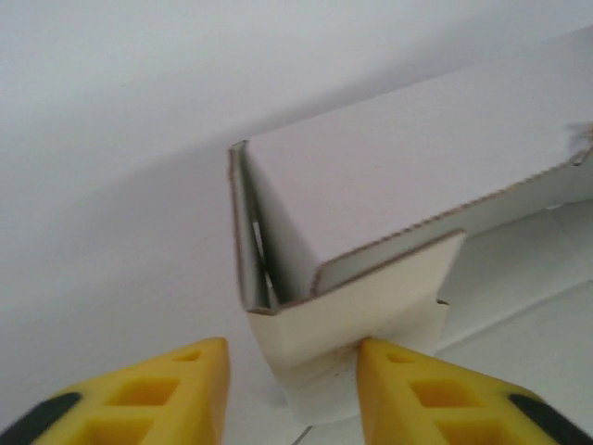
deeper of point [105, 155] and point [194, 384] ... Point [105, 155]
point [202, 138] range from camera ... 19.8 cm
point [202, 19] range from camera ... 23.3 cm
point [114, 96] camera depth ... 20.5 cm
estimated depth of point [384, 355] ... 8.0 cm
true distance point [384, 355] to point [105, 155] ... 17.4 cm
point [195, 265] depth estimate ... 17.0 cm
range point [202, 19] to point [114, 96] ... 7.9 cm
